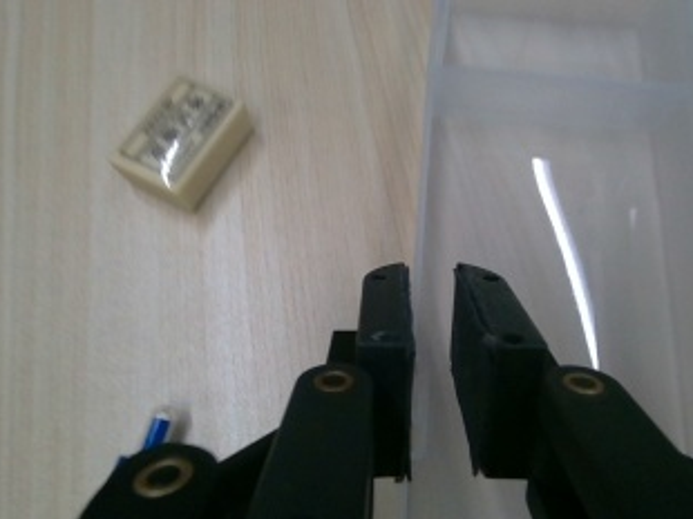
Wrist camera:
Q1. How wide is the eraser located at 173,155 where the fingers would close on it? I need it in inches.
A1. Close to 0.9 in.

